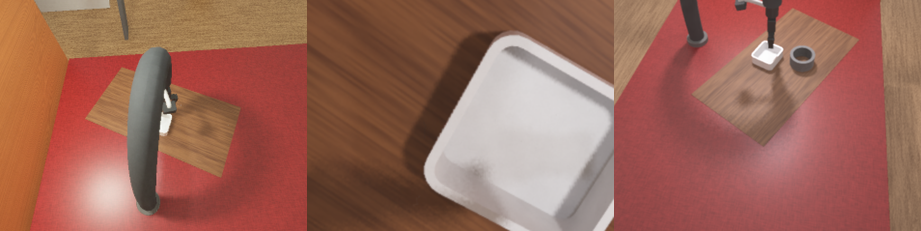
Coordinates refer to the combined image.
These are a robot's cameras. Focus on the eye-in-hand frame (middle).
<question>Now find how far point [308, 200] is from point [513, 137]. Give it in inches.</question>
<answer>~5.4 inches</answer>
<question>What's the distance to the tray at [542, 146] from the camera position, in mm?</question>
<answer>~264 millimeters</answer>
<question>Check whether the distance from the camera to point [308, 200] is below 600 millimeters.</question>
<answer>yes</answer>
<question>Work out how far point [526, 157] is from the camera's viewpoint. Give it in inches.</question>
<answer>~10.5 inches</answer>
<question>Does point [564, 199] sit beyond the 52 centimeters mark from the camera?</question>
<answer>no</answer>
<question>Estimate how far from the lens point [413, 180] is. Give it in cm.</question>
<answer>~28.2 centimeters</answer>
